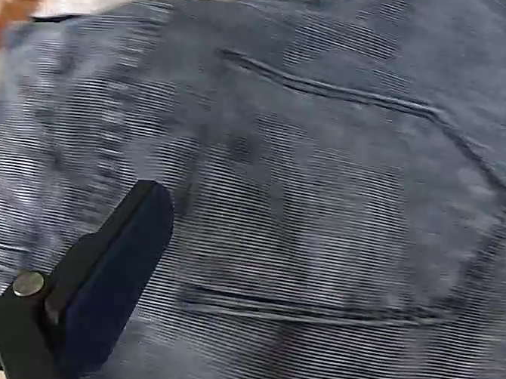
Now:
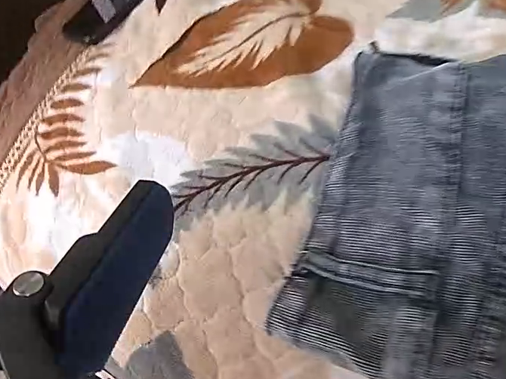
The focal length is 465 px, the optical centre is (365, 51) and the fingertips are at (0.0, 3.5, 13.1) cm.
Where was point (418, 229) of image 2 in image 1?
[18, 204]
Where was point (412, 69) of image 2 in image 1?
[42, 33]
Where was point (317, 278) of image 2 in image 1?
out of view
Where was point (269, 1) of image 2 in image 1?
out of view
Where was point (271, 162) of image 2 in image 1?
out of view
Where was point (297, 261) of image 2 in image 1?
out of view
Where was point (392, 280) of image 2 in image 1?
out of view
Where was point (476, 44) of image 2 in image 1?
out of view
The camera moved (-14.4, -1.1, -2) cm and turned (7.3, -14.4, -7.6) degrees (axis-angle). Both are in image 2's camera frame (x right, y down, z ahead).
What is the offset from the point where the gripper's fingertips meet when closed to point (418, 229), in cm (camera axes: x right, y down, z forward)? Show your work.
Same point in image 1: (18, 204)
Lens distortion: too large to triangulate
Estimated depth ≈ 20.0 cm
Right of the camera ≈ 2.4 cm
Down from the camera ≈ 8.1 cm
From the fingertips = (right, down, depth) − fingertips = (2.4, 8.1, 20.0) − (0.0, 3.5, 13.1) = (2.4, 4.6, 6.9) cm
Between the fingers? no
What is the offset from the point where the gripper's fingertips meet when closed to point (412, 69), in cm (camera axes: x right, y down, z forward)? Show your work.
Same point in image 1: (42, 33)
Lens distortion: too large to triangulate
Estimated depth ≈ 26.1 cm
Right of the camera = (x − centre x) × depth ÷ focal length = (412 − 365) × 26.1 ÷ 465 = 2.6 cm
Down from the camera = (y − centre y) × depth ÷ focal length = (69 − 51) × 26.1 ÷ 465 = 1.0 cm
From the fingertips = (right, down, depth) − fingertips = (2.6, 1.0, 26.1) − (0.0, 3.5, 13.1) = (2.6, -2.5, 13.0) cm
Between the fingers? no
